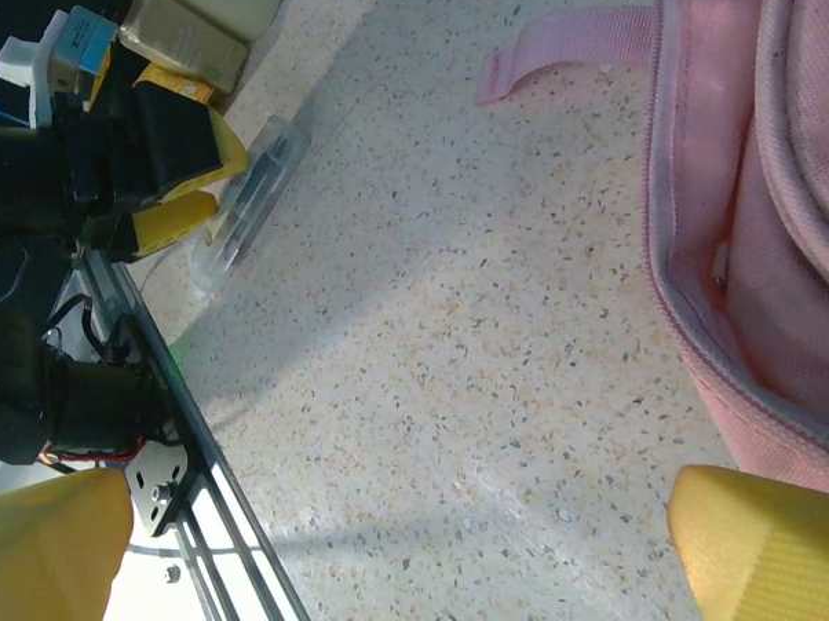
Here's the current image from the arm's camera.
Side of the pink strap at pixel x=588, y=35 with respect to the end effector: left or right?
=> Pretty sure it's right.
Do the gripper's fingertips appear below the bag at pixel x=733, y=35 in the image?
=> Yes.
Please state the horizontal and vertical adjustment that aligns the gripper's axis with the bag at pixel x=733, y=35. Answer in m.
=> In the gripper's own frame, pointing the fingers straight at the bag at pixel x=733, y=35 calls for a shift of 0.084 m right and 0.072 m up.
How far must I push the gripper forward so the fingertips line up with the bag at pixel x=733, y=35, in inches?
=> The bag at pixel x=733, y=35: 3.2 in.
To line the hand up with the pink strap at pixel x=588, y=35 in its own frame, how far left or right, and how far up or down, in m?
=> The gripper should go 0.078 m right and 0.071 m up.
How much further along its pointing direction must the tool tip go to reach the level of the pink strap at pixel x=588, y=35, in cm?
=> Roughly 17.2 cm.
